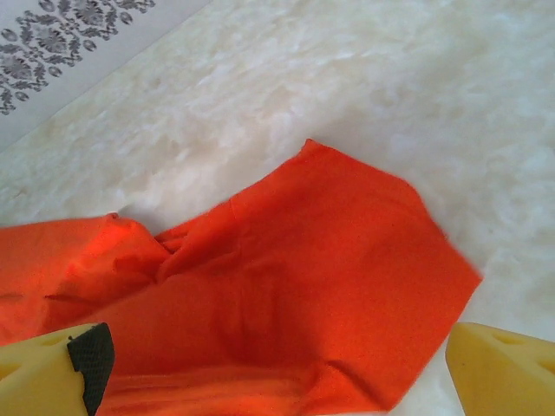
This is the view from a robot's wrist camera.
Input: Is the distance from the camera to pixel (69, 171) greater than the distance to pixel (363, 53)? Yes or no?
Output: Yes
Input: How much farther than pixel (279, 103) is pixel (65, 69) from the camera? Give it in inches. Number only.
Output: 5
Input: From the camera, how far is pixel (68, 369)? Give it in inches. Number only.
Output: 3
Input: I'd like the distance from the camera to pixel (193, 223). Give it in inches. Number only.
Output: 11
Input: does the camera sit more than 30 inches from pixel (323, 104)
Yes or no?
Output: No
